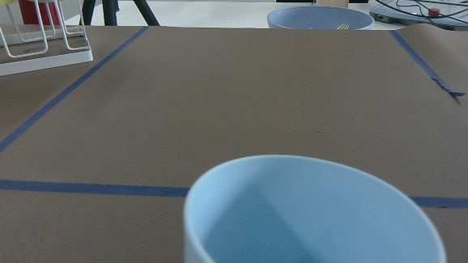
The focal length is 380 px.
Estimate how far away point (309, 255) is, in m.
0.170
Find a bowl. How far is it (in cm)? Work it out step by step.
Position in the image: (306, 16)
Edge pixels: (267, 16), (372, 18)
Size in pixels = √((372 − 267)² + (18 − 16)²) = 105 px
Real size ≈ 19.7 cm
Distance from the camera = focal length × real size ÷ size in pixels = 380 × 19.7 ÷ 105 = 71.3 cm
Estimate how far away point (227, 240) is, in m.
0.160
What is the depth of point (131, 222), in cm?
23.2
